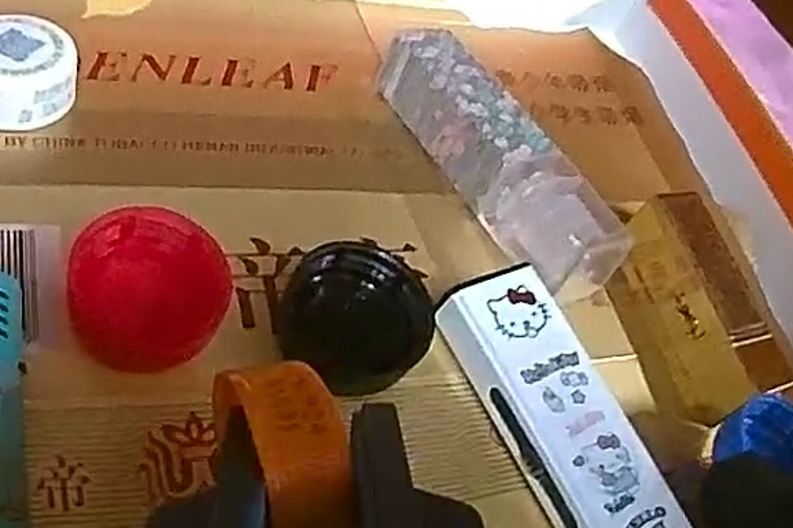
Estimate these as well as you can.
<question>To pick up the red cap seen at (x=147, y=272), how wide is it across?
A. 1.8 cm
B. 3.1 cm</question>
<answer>B. 3.1 cm</answer>
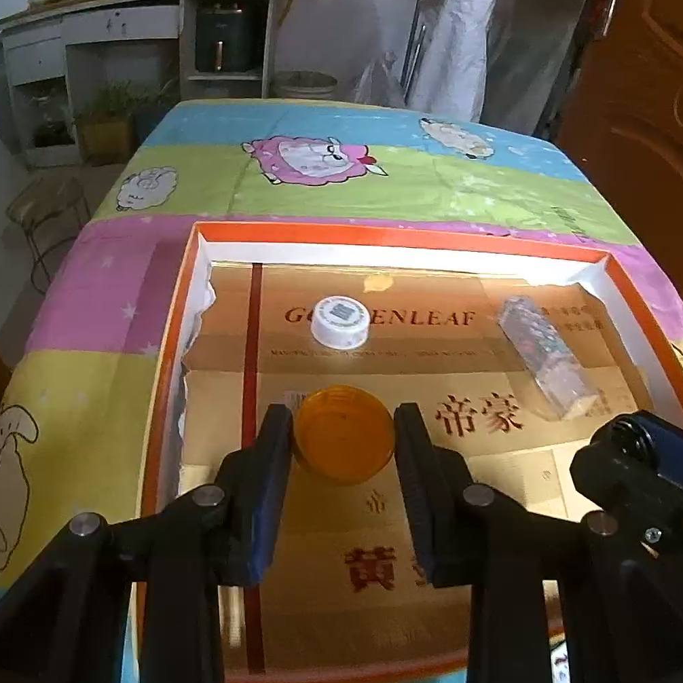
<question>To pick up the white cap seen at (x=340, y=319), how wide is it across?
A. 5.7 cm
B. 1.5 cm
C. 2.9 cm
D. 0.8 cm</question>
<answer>C. 2.9 cm</answer>
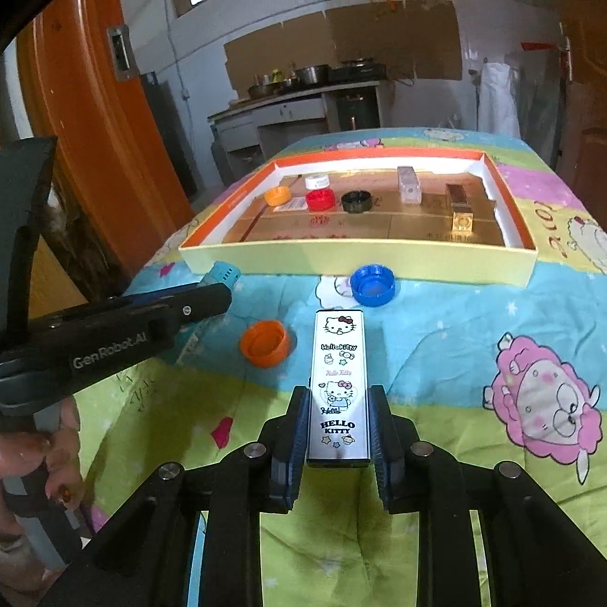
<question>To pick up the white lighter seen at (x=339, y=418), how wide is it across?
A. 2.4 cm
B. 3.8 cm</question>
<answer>A. 2.4 cm</answer>
